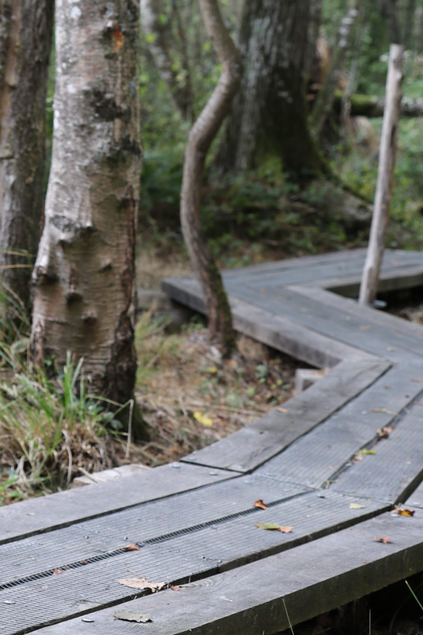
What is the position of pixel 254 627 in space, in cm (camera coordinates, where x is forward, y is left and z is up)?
(251, -11, -80)

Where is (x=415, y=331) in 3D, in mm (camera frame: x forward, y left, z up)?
(5982, -1275, -84)

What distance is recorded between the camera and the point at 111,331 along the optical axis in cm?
410

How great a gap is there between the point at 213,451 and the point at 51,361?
0.82 metres

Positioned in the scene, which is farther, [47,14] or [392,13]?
[392,13]

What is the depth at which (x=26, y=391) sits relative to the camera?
396cm

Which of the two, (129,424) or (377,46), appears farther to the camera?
(377,46)

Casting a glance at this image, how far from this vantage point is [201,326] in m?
6.26

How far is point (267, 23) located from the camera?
8.89 m

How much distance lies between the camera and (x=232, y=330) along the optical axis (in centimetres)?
570

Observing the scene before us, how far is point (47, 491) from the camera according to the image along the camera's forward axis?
146 inches

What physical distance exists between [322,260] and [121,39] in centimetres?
451

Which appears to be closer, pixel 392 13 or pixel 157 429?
pixel 157 429

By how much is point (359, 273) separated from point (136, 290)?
3.52 meters

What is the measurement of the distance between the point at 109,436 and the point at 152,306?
2.45 metres

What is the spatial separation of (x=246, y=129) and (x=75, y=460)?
5776 mm

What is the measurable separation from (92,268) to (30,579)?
1709mm

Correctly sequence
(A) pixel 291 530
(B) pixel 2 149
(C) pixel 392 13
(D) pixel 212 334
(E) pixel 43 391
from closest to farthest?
(A) pixel 291 530
(E) pixel 43 391
(B) pixel 2 149
(D) pixel 212 334
(C) pixel 392 13

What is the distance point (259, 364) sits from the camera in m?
5.80

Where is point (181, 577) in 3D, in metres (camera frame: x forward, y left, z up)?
(2.63, 0.08, -0.71)

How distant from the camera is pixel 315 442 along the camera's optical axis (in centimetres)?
397

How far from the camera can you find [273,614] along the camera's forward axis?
2.55 m

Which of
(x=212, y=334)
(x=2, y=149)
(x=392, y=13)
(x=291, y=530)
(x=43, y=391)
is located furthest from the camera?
(x=392, y=13)
